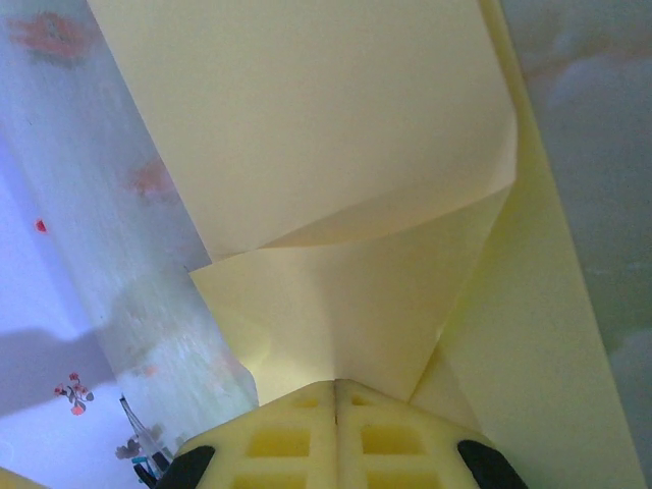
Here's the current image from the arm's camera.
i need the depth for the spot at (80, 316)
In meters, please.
0.654
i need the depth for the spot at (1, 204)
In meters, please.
0.601
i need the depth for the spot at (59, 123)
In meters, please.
0.227
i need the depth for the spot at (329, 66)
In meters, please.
0.061
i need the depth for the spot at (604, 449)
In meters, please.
0.051
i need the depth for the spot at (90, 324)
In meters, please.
0.660
